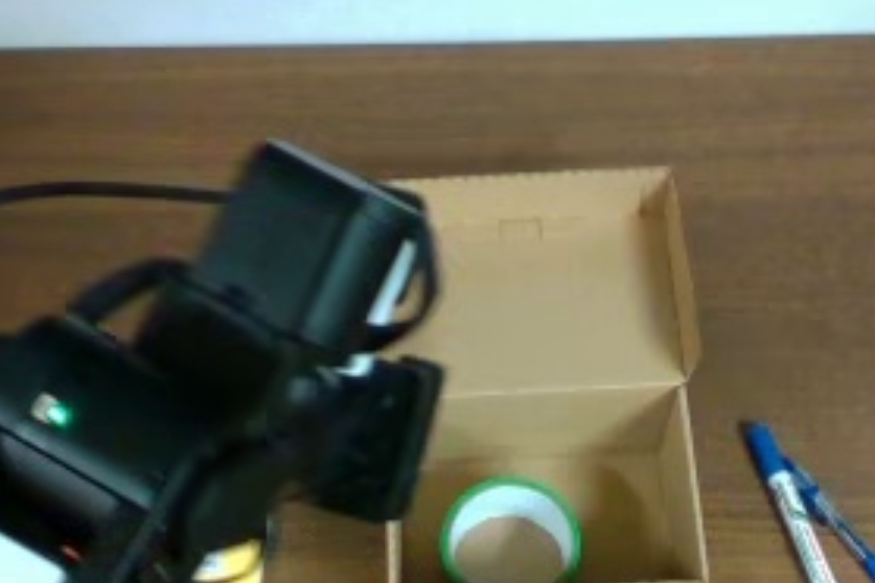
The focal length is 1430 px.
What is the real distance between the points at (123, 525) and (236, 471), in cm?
3.5
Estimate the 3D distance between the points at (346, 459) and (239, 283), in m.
0.140
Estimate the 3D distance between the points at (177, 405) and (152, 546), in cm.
4.0
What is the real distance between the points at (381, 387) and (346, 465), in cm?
3.4
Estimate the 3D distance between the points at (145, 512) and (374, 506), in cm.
19.2
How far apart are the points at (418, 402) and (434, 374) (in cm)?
2.9
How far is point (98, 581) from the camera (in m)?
0.386
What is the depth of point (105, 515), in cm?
38.9
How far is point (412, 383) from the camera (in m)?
0.566
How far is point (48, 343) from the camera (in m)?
0.407
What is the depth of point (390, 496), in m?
0.572
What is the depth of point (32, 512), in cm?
39.2
